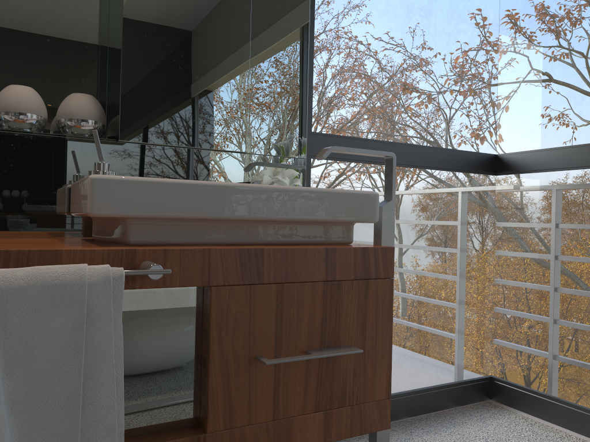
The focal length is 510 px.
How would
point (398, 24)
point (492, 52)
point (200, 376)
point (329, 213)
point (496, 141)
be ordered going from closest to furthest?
1. point (200, 376)
2. point (329, 213)
3. point (398, 24)
4. point (492, 52)
5. point (496, 141)

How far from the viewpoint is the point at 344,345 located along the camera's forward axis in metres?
1.27

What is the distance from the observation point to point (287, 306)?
1.19 m

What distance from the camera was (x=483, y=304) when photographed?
36.0 meters

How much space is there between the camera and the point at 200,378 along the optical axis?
3.75 ft

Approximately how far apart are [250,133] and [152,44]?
1.29ft

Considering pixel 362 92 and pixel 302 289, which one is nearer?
pixel 302 289

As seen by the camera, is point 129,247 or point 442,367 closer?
point 129,247

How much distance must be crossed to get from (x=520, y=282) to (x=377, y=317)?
6.16 m

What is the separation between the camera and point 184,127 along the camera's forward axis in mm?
1527

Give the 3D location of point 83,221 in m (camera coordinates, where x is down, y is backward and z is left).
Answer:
(0.02, -1.41, 0.58)

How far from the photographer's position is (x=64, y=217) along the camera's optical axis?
1386 millimetres

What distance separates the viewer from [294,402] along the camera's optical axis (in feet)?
3.95

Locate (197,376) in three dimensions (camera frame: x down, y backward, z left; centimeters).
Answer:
(36, -114, 22)

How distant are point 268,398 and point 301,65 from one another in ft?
3.59

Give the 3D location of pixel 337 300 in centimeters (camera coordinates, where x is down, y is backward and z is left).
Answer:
(21, -126, -11)

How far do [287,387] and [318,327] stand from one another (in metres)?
0.16

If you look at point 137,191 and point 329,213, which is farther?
point 329,213

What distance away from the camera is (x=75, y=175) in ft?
4.58

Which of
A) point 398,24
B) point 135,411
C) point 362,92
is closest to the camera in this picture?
point 135,411

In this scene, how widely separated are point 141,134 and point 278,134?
0.45 meters

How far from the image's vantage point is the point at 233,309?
1.13 m

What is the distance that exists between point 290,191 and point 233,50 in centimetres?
60
